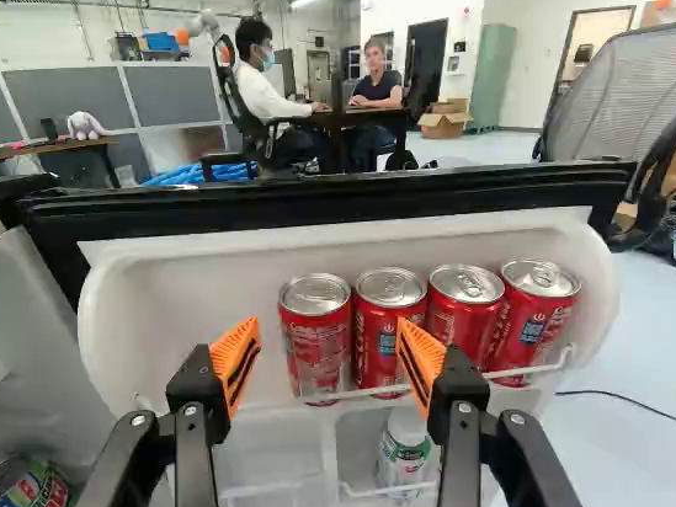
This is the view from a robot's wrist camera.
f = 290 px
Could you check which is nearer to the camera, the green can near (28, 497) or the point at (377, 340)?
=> The point at (377, 340) is nearer the lens.
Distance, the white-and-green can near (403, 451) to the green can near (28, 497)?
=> They're about 400 mm apart.
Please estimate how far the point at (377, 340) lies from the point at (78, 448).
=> Roughly 381 mm.
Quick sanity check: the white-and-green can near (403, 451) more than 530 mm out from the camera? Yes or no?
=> No
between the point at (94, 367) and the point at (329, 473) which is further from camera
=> The point at (329, 473) is deeper.
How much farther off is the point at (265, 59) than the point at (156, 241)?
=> Around 1792 mm deeper.
